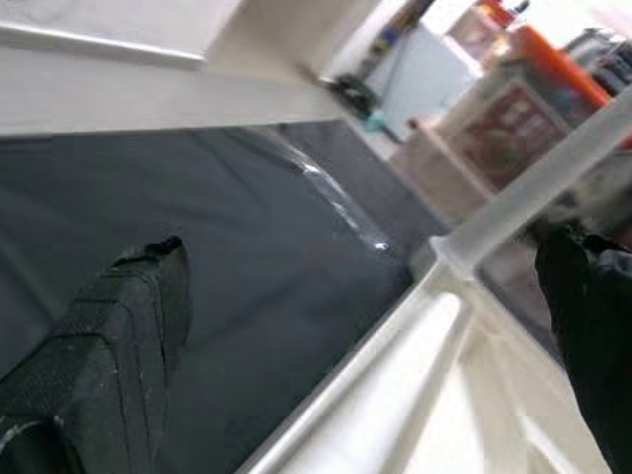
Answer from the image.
which one is more distant point (65,202) or point (503,388)

point (503,388)

Depth estimate for point (356,399), please.

approximately 269 millimetres

In the actual world, point (65,202) is how far from point (346,442)?

approximately 183 millimetres

Please determine how far apart point (503,388) and point (377,445) are.

approximately 195 millimetres

